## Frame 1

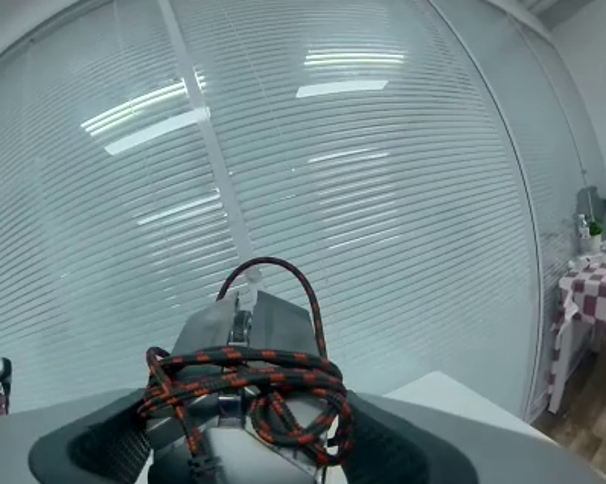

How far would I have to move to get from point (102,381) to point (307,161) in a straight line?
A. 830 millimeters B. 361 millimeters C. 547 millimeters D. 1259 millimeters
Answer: A. 830 millimeters
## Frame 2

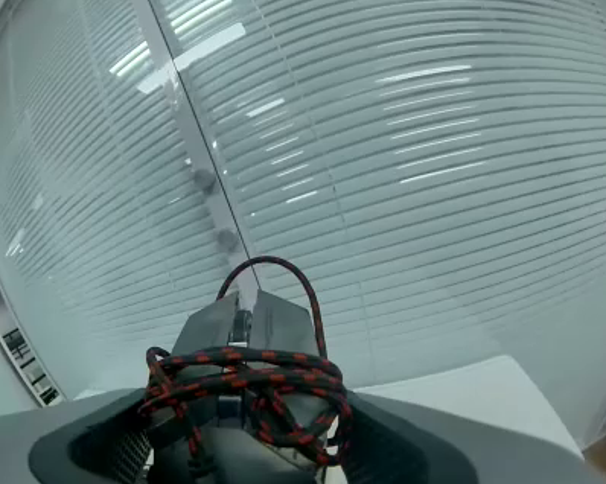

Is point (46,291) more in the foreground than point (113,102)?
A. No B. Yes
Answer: A. No
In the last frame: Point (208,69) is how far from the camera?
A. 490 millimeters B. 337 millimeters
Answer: B. 337 millimeters
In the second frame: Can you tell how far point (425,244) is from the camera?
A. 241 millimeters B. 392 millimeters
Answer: B. 392 millimeters
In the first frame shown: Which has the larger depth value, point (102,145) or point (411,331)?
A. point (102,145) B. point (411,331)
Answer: B. point (411,331)
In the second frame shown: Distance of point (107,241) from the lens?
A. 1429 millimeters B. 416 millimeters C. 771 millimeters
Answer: B. 416 millimeters
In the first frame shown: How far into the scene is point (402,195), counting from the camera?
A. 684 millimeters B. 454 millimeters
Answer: A. 684 millimeters
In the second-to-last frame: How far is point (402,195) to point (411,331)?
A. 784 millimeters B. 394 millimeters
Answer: B. 394 millimeters
